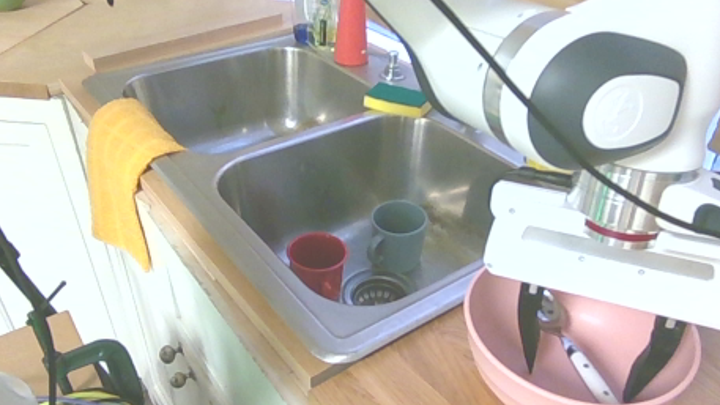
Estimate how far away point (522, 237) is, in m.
0.508
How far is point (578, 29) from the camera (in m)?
0.358
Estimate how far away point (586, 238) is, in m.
0.487
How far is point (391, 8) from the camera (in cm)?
41.9
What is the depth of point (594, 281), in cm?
49.4
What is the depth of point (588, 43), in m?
0.352
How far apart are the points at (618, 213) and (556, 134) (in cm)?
11.3
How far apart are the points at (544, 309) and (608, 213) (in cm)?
12.0
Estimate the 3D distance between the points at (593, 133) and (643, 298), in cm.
18.4
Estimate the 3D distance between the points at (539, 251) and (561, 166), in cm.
13.6
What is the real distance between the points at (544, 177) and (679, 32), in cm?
14.9
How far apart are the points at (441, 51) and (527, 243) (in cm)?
17.3
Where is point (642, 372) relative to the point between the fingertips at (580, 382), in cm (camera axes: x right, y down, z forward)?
3.5, -1.9, -4.1
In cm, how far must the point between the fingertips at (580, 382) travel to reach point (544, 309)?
8.3
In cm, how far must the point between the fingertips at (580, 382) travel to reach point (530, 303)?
9.1
